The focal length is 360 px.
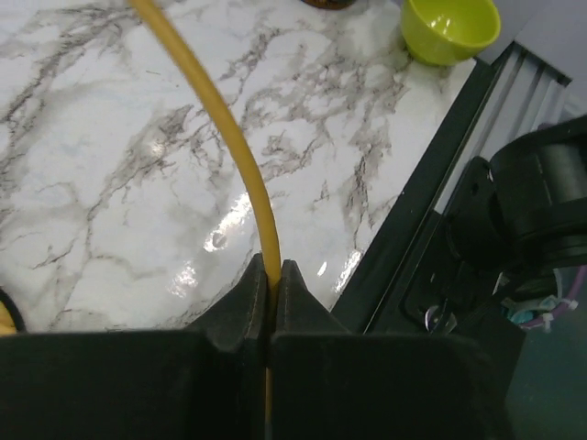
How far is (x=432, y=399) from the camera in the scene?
3.0 cm

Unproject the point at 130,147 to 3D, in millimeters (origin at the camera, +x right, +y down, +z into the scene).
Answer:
(-139, -65, 300)

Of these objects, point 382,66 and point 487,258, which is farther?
point 382,66

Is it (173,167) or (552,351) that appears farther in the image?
(552,351)

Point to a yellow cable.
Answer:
(240, 147)

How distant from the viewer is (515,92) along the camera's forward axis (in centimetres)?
44.7

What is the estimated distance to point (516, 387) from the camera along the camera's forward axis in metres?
0.303

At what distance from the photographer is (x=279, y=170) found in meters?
0.326

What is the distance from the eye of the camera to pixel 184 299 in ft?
0.878

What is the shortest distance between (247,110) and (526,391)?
0.352 meters

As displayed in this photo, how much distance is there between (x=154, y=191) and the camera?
0.292 meters

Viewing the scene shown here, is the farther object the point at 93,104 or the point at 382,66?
the point at 382,66

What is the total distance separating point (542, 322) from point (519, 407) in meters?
0.082

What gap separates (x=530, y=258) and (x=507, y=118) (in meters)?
0.254

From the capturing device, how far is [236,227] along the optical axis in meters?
0.297

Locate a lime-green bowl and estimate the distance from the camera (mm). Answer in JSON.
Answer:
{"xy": [449, 27], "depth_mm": 419}

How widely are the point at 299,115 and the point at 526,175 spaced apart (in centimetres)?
20.5

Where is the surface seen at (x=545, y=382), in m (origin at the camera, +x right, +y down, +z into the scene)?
(0.219, 0.139, 0.312)

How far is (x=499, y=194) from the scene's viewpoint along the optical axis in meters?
0.252
